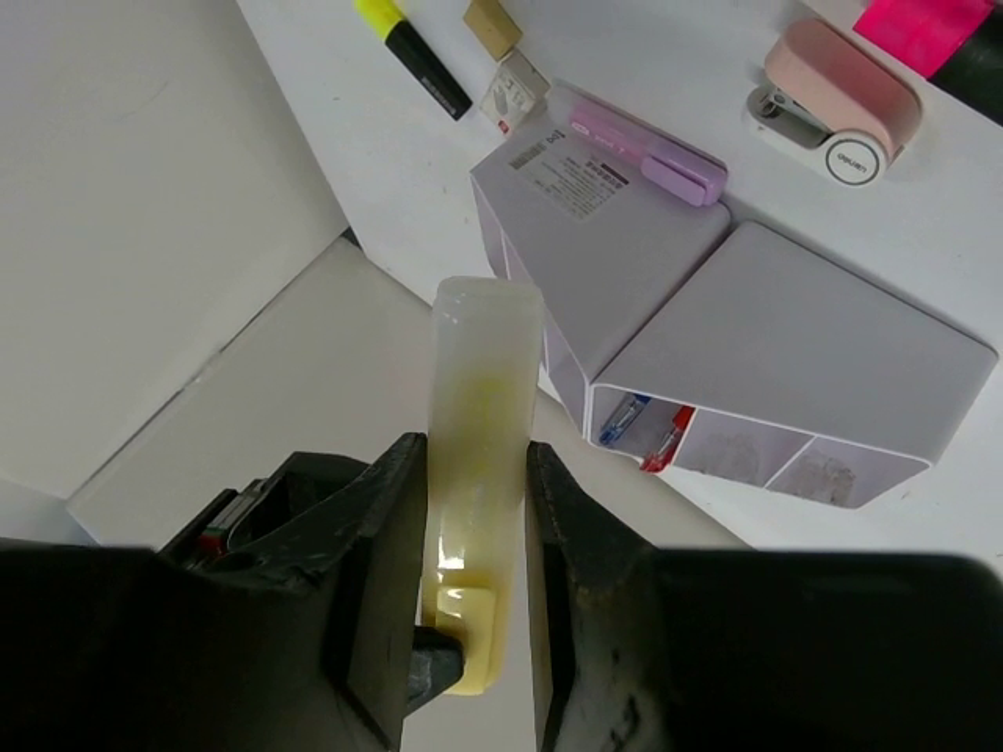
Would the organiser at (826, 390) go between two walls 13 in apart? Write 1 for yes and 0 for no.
1
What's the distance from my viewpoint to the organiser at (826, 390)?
11.4 in
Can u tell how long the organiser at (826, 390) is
11.7 in
